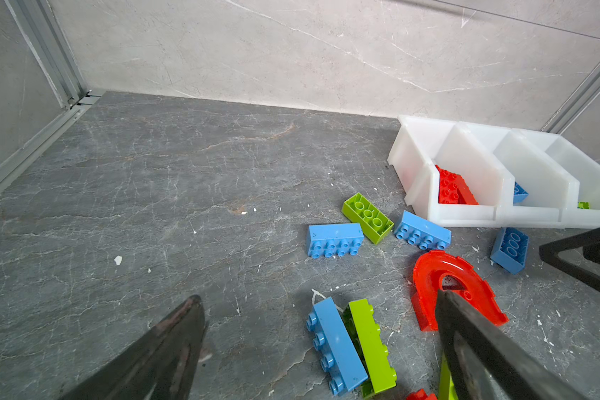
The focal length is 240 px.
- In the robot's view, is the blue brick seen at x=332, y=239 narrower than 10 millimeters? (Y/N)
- N
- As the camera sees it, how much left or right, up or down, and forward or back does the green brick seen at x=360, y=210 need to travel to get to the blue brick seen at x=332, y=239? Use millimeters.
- left by 41 millimeters; down by 24 millimeters; back by 57 millimeters
